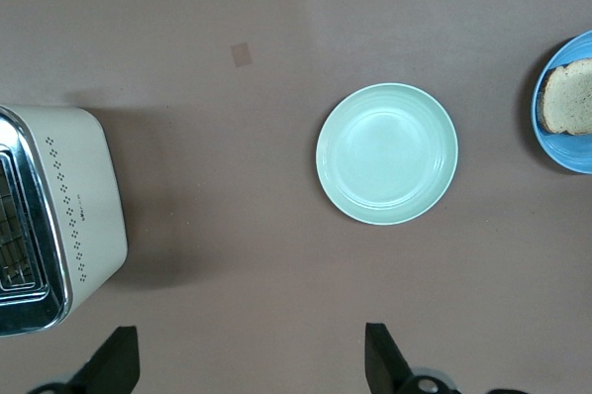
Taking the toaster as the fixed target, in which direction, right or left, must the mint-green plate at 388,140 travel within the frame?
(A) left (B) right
A
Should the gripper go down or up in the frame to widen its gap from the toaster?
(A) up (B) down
B
